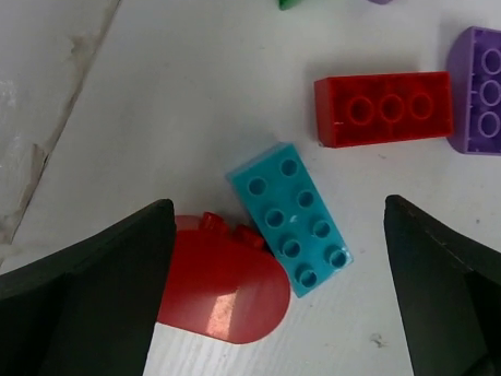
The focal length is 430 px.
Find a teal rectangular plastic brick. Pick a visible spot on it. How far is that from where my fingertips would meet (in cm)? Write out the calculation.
Where the fingertips would meet: pixel (279, 208), depth ≈ 14.9 cm
Teal rectangular plastic brick: pixel (274, 187), depth ≈ 18.8 cm
Ahead = object depth - fingertip depth = 18.8 - 14.9 = 3.9 cm
Right of the fingertips ≈ -0.4 cm
Down from the fingertips ≈ -0.4 cm
Distance = √(ahead² + right² + down²) = √(3.9² + (-0.4)² + (-0.4)²) = 3.9 cm
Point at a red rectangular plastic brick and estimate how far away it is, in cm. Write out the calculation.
Position in the image: (395, 106)
Opposite edges: (317, 113), (451, 105)
Size in pixels = √((451 - 317)² + (113 - 105)²) = 134 px
Real size ≈ 6.7 cm
Depth = focal length · real size / size in pixels = 430 · 6.7 / 134 = 21.5 cm
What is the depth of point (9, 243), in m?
0.175
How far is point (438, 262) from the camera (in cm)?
9.5
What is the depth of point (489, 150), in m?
0.221
